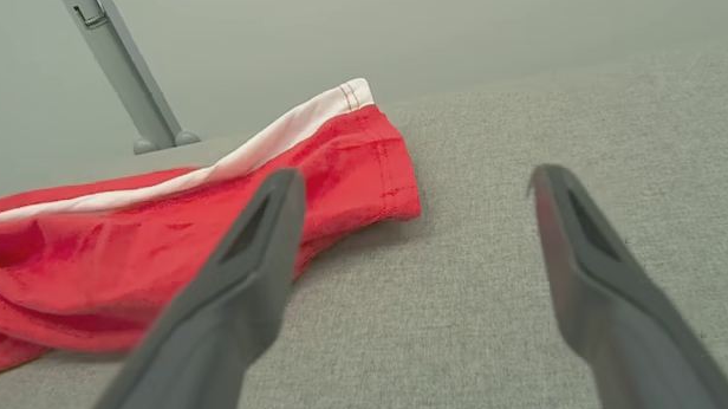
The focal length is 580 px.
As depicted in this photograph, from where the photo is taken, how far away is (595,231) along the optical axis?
8.9 centimetres

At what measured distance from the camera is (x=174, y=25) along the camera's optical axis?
74.7cm

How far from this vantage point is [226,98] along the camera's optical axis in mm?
801

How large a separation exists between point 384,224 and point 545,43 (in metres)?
0.443

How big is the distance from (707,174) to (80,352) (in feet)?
1.016

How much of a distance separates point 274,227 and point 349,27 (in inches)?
25.10

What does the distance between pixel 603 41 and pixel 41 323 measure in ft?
1.943

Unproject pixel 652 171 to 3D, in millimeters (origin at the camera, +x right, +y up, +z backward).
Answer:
(140, 15, -274)

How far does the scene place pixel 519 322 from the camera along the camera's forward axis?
22.9 cm

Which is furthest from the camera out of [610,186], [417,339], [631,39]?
[631,39]

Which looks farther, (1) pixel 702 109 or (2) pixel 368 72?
(2) pixel 368 72

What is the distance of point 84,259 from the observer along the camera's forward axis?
289mm

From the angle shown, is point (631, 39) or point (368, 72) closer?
point (631, 39)

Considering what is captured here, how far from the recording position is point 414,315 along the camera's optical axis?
0.817ft

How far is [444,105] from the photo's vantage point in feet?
1.325

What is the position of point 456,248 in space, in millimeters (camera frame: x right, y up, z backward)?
(44, -20, -272)

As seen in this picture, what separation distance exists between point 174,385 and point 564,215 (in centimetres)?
6.0

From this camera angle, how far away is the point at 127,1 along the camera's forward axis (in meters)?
0.742

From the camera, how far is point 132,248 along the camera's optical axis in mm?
276

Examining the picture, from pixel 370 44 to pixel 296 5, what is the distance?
10.1 cm

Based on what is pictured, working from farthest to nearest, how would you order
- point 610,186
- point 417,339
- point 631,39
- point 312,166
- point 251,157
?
point 631,39 > point 251,157 > point 312,166 > point 610,186 > point 417,339

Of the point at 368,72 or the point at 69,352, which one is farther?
the point at 368,72

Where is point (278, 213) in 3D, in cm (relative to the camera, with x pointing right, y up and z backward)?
(-1.3, -0.1, -9.6)
